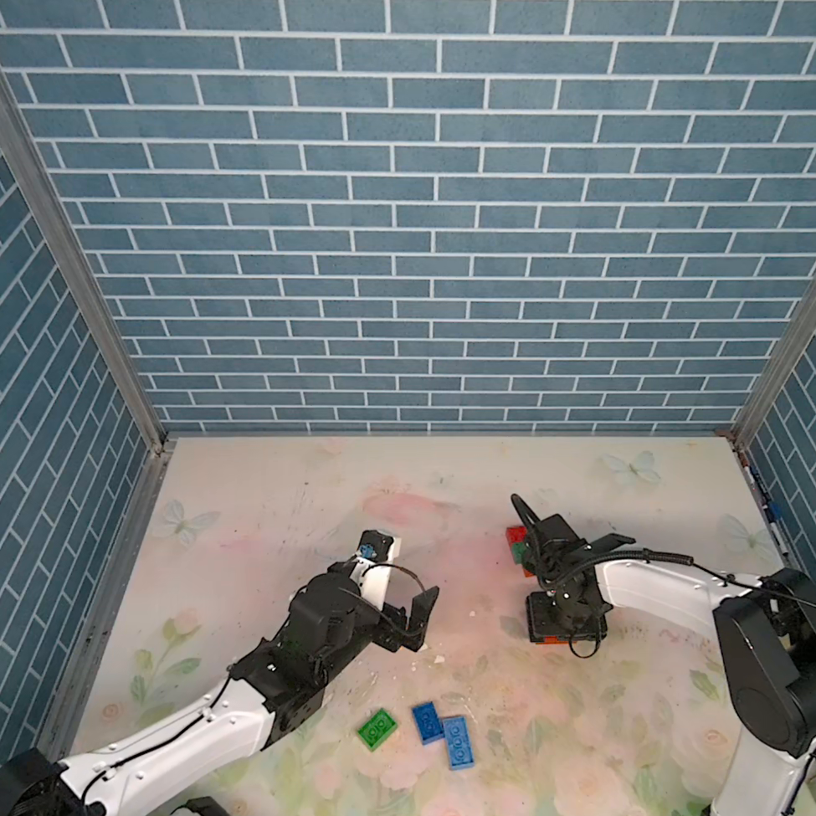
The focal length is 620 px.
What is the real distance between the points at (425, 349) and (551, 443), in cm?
32.4
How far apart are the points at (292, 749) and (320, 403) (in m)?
0.64
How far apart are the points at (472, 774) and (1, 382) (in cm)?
81.8
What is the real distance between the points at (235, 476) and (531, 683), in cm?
66.8
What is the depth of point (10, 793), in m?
0.43
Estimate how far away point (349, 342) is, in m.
1.10
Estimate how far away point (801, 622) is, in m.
0.52
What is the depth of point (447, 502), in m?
1.14
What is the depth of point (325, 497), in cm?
114.2
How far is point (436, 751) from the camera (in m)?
0.85
